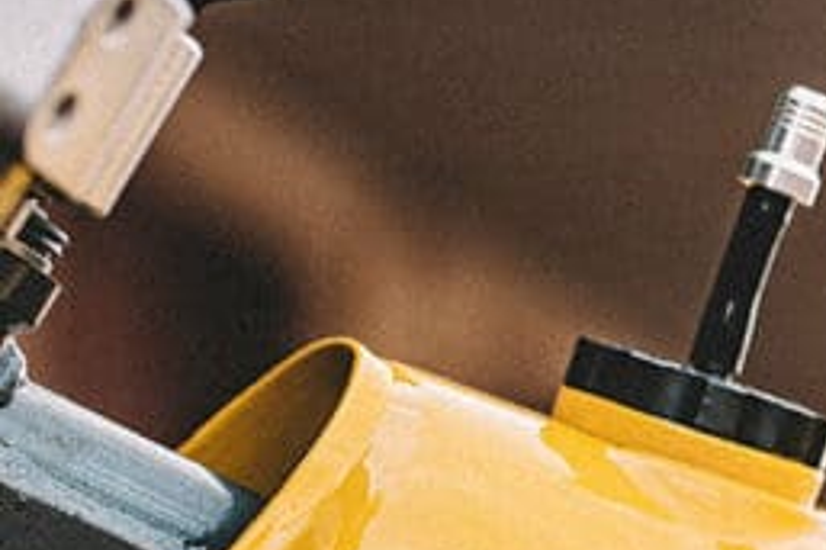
In this picture, how far from the camera is the fuel cap? Reply in plain English. -> From where the picture was taken, the fuel cap is about 915 mm away.
